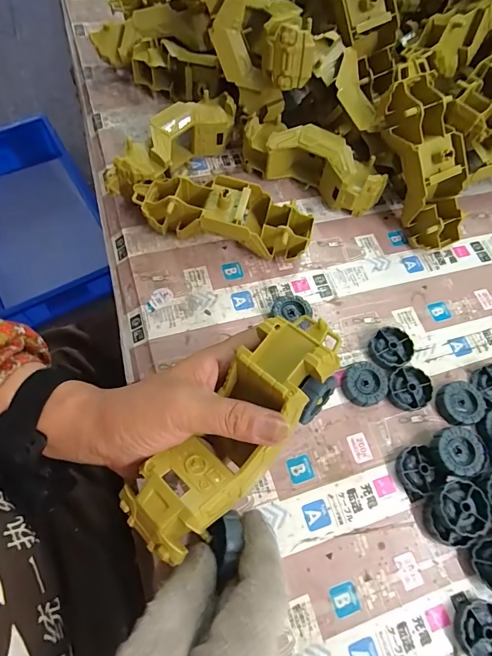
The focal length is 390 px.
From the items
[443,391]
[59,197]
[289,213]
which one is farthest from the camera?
[59,197]

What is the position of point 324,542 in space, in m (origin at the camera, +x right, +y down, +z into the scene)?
(0.061, 0.167, 0.309)

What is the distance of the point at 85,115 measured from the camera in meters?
0.512

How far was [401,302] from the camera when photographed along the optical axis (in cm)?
40.2

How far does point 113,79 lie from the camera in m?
0.535

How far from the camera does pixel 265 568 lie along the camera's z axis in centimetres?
22.2

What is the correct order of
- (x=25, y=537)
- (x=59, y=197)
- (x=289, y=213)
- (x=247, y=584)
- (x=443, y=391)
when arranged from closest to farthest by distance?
1. (x=247, y=584)
2. (x=25, y=537)
3. (x=443, y=391)
4. (x=289, y=213)
5. (x=59, y=197)

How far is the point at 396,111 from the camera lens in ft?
1.270

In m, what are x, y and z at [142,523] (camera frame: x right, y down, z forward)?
(-0.061, 0.115, 0.232)

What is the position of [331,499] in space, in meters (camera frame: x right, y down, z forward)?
(0.069, 0.139, 0.321)

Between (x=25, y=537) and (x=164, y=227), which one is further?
(x=164, y=227)

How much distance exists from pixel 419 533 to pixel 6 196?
1.528 metres

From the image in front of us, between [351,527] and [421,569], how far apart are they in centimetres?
6.1

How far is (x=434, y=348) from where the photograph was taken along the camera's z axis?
38.3 centimetres

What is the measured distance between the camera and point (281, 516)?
312 millimetres

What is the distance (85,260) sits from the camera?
4.518ft

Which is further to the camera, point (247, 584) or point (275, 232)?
point (275, 232)

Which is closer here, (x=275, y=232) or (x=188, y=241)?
(x=275, y=232)

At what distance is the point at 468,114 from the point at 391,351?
0.253m

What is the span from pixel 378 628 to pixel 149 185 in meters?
0.429

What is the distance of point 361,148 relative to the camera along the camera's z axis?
0.442 m

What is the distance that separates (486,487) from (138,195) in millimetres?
404

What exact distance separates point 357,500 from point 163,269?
0.277m
